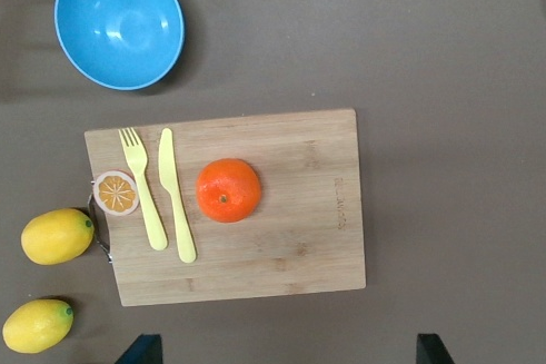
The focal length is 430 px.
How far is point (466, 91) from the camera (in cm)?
52.5
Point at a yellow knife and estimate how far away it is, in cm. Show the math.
Pixel: (167, 161)
Edge pixels: (161, 133), (187, 262)
Apparent span = √((187 - 161)² + (262 - 133)²) = 132 px
Actual span ≈ 16.8 cm
Depth = focal length × actual span / apparent span = 430 × 16.8 / 132 = 54.7 cm
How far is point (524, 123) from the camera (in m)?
0.535
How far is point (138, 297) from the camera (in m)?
0.578
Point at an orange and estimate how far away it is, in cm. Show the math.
Pixel: (229, 192)
Edge pixels: (196, 190), (260, 190)
Apparent span = 260 - 196 = 64 px
Actual span ≈ 7.3 cm
Depth = focal length × actual span / apparent span = 430 × 7.3 / 64 = 49.0 cm
